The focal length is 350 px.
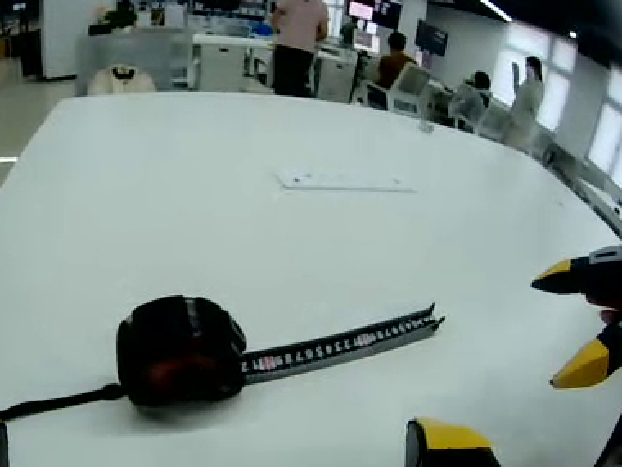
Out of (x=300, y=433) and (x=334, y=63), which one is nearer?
(x=300, y=433)

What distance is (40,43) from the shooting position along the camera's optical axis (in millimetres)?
3252

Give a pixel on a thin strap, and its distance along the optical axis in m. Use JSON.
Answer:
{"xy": [45, 403], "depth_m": 0.180}

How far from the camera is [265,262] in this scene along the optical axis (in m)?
0.38

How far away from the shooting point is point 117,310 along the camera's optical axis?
0.27m

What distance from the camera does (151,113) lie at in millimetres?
689

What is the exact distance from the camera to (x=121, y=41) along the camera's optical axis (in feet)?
4.03

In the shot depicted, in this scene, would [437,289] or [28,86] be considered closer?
[437,289]

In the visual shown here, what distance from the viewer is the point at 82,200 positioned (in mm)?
384

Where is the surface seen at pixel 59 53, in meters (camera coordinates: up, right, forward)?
(2.695, -3.310, 3.472)

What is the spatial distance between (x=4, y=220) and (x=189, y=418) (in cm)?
35.1

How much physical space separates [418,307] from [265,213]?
0.749 feet

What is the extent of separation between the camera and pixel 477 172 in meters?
0.92

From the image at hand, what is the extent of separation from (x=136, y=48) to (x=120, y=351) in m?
1.56

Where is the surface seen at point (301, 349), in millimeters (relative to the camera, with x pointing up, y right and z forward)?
(-100, -5, 291)

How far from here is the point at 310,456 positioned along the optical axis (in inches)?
8.73

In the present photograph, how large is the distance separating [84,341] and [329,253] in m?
0.29

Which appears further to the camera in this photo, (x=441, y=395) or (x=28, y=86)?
(x=28, y=86)
